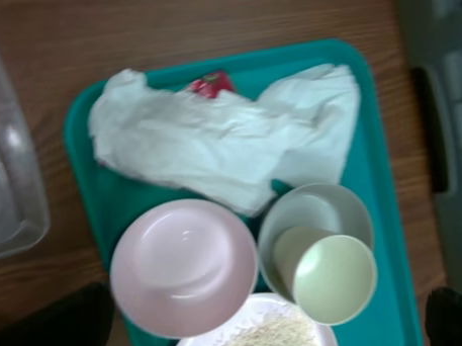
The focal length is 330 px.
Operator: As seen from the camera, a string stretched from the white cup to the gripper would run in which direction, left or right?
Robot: Left
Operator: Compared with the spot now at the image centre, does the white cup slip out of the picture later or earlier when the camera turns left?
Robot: Earlier
